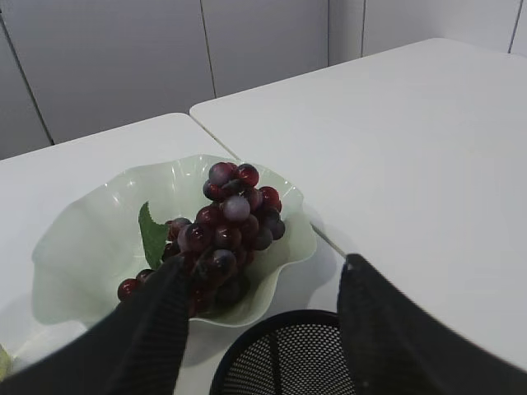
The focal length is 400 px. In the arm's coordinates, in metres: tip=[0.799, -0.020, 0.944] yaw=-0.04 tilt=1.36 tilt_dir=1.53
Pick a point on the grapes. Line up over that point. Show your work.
Grapes: pixel (226, 223)
Where the gripper would land: below the picture
Error right in the picture ≈ -0.022 m
Error up in the picture ≈ 0.122 m
Picture right, in the arm's axes = (cos(yaw), sin(yaw)) = (cos(-0.04), sin(-0.04)) = (0.999, -0.040)
Picture up, in the arm's axes = (-sin(yaw), cos(yaw)) = (0.040, 0.999)
Move = error right × picture right + error up × picture up = -0.022 × (0.999, -0.040) + 0.122 × (0.040, 0.999) = (-0.017, 0.123) m
Goal = tip + move = (0.799, -0.020) + (-0.017, 0.123) = (0.782, 0.103) m
Distance to move = √((-0.017)² + 0.123²) = 0.124 m
Lined up before moving (within 0.02 m)? 0.124 ≥ 0.02, so no
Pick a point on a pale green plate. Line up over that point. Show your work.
Pale green plate: pixel (83, 239)
Where the gripper would land: below the picture
Error right in the picture ≈ -0.154 m
Error up in the picture ≈ 0.182 m
Picture right, in the arm's axes = (cos(yaw), sin(yaw)) = (cos(-0.04), sin(-0.04)) = (0.999, -0.040)
Picture up, in the arm's axes = (-sin(yaw), cos(yaw)) = (0.040, 0.999)
Move = error right × picture right + error up × picture up = -0.154 × (0.999, -0.040) + 0.182 × (0.040, 0.999) = (-0.147, 0.188) m
Goal = tip + move = (0.799, -0.020) + (-0.147, 0.188) = (0.652, 0.168) m
Distance to move = √((-0.147)² + 0.188²) = 0.239 m
Lined up before moving (within 0.02 m)? 0.239 ≥ 0.02, so no
